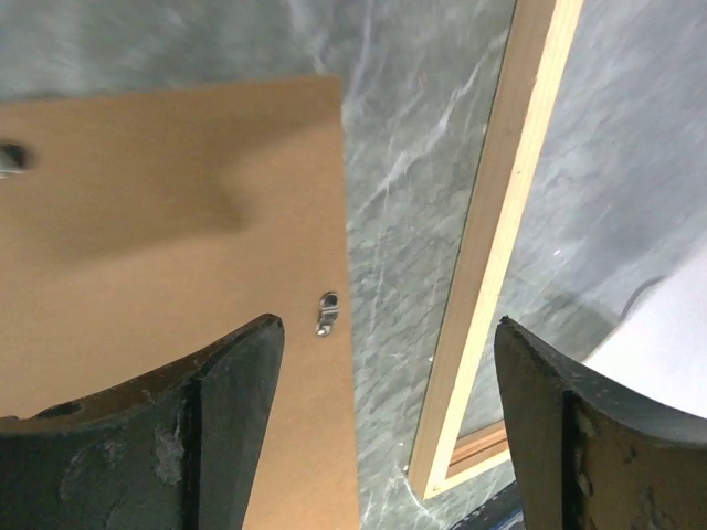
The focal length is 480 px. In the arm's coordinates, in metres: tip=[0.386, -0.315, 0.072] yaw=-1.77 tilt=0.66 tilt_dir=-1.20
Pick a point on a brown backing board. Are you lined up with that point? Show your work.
Brown backing board: at (164, 234)
Where the gripper would land if it went straight down: (310, 246)
Gap right in the image ~ -0.051 m
Gap up in the image ~ 0.019 m
Image right, in the arm's axes = (cos(yaw), sin(yaw)) = (cos(-1.77), sin(-1.77)) = (-0.198, -0.980)
Image up, in the arm's axes = (-sin(yaw), cos(yaw)) = (0.980, -0.198)
Move = gap right * image right + gap up * image up = -0.051 * (-0.198, -0.980) + 0.019 * (0.980, -0.198) = (0.029, 0.046) m
Target = tip + move = (0.386, -0.315) + (0.029, 0.046) = (0.415, -0.269) m
Distance to move = sqrt(0.029**2 + 0.046**2) = 0.054 m
Lined up (within 0.02 m)? 0.054 >= 0.02, so no
